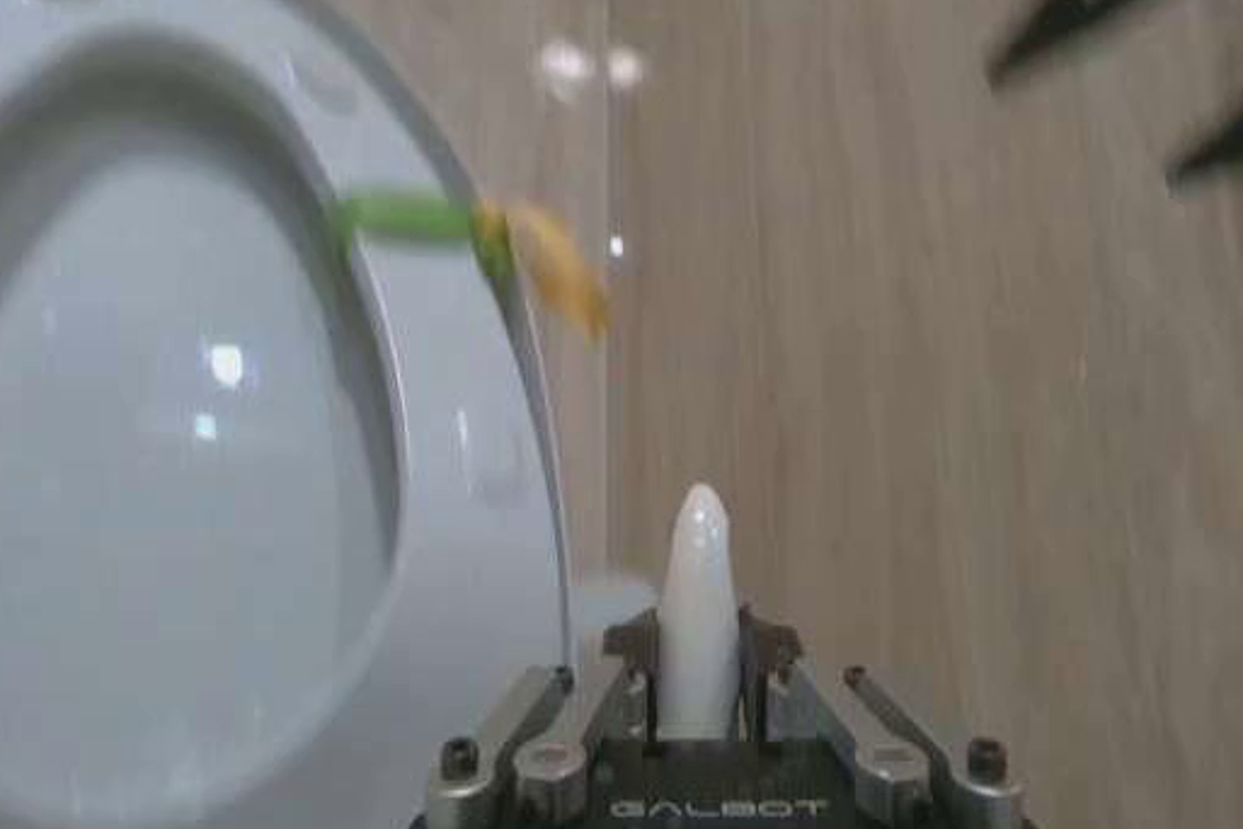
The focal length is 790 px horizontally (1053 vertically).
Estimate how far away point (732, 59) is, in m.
0.864
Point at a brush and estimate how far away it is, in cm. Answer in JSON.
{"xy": [696, 582], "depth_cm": 19.0}
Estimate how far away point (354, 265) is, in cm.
44.0
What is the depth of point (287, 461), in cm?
42.0
